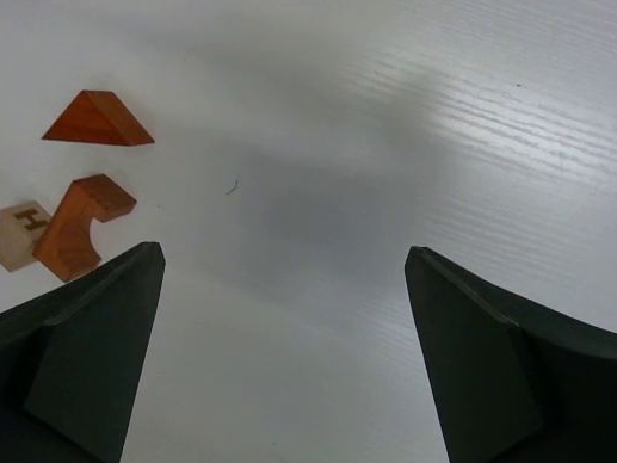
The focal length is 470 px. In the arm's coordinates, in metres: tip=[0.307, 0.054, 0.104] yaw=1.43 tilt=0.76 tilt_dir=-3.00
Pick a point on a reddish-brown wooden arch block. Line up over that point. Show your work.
Reddish-brown wooden arch block: pixel (63, 249)
Going straight down, the gripper lands at: (337, 202)
Offset right in the picture ≈ -0.162 m
Offset up in the picture ≈ -0.031 m
Picture right, in the arm's axes = (cos(yaw), sin(yaw)) = (cos(1.43), sin(1.43)) = (0.140, 0.990)
Picture up, in the arm's axes = (-sin(yaw), cos(yaw)) = (-0.990, 0.140)
Move = offset right * picture right + offset up * picture up = -0.162 * (0.140, 0.990) + (-0.031) * (-0.990, 0.140) = (0.008, -0.165) m
Goal = tip + move = (0.307, 0.054) + (0.008, -0.165) = (0.315, -0.111) m
Distance to move = sqrt(0.008^2 + (-0.165)^2) = 0.165 m
Lined up to begin with (within 0.02 m)? 0.165 >= 0.02, so no
